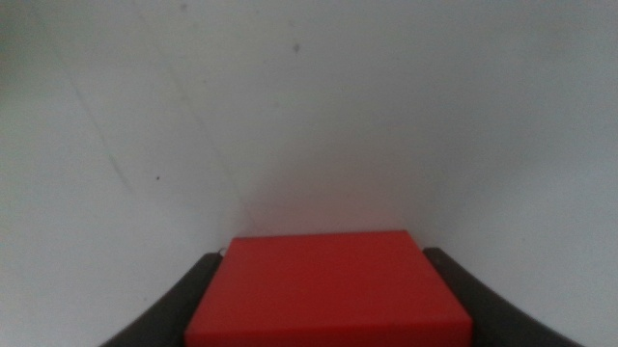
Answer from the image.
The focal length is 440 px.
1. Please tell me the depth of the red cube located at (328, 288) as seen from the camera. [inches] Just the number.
3.8
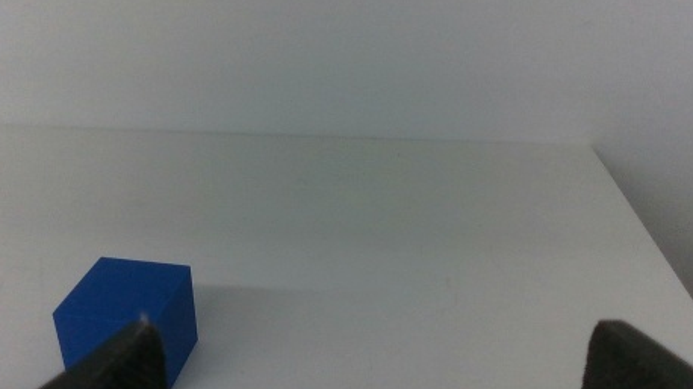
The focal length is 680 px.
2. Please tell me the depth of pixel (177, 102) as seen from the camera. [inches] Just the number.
25.2
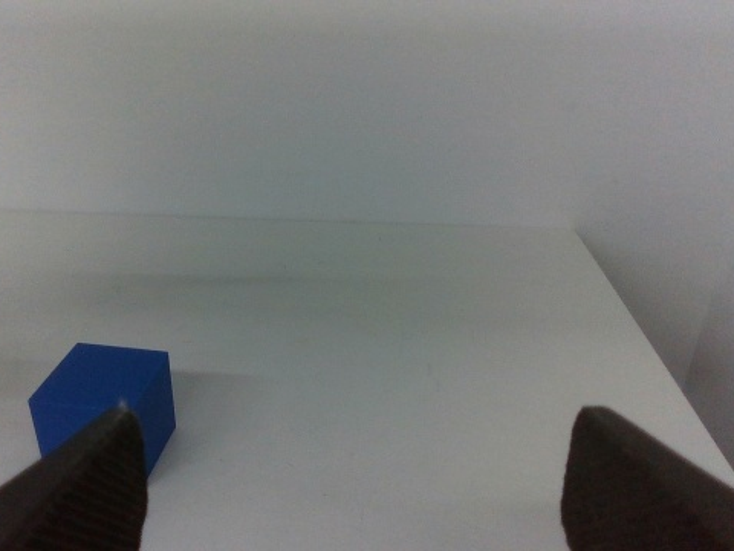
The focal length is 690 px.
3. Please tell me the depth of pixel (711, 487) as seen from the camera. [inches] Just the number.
3.6
